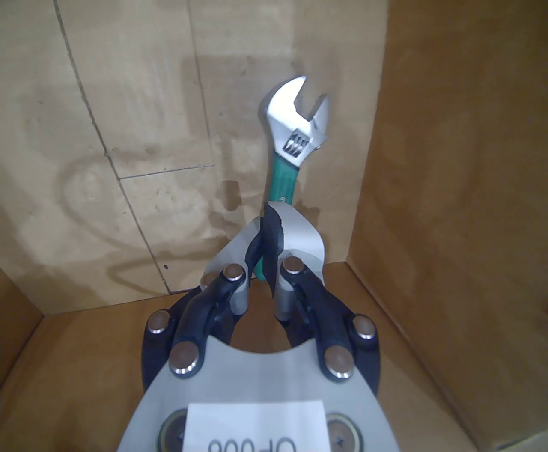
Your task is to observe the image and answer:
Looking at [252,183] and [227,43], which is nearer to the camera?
[227,43]

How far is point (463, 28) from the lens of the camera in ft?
0.245

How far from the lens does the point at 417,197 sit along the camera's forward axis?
4.57 inches

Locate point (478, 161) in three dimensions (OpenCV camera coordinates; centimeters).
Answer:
(9.3, -2.5, 8.2)

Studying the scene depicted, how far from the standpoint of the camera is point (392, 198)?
136mm

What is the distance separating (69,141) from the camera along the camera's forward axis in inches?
4.47

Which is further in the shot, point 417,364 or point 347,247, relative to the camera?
point 347,247

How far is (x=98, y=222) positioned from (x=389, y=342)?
0.223 meters

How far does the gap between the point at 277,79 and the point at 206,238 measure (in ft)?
0.396

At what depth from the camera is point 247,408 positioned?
0.155 feet

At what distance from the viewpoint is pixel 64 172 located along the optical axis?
12.1 centimetres

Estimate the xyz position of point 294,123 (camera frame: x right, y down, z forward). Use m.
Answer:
(0.017, -0.056, 0.121)

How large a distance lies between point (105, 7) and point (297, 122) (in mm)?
113

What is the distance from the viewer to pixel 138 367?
0.137 metres

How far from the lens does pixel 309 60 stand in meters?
0.116

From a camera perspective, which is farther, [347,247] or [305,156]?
[347,247]

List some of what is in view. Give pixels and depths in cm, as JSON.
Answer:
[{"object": "adjustable metal wrench", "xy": [295, 127], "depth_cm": 12.2}]

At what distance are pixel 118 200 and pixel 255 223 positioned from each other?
9.3 cm
